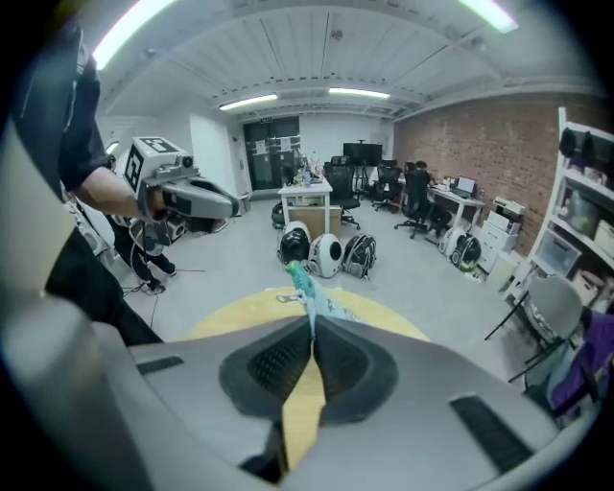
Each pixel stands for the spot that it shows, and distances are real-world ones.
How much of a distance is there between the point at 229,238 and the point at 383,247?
2.50m

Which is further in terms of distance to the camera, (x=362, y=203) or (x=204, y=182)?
(x=362, y=203)

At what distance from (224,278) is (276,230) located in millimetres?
1237

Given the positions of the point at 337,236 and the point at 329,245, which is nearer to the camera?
the point at 329,245

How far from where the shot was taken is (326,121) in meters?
3.78

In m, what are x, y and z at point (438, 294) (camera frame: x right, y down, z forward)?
(1.279, 0.524, 1.143)

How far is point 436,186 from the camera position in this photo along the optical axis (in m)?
2.16

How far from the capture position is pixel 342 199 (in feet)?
7.72

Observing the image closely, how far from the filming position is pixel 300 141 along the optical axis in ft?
13.63

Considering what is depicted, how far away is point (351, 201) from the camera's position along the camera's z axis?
226.6 centimetres

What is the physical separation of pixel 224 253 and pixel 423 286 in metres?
2.58

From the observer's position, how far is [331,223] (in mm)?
1863

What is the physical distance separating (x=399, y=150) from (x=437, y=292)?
4.52 meters

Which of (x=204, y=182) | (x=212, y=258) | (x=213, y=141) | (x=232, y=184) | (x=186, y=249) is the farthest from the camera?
(x=232, y=184)

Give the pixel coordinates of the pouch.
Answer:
[309,285]

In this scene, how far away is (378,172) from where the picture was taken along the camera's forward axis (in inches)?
120.26

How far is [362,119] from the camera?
11.952ft

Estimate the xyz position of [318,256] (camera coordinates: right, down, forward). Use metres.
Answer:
(0.052, 0.128, 1.390)
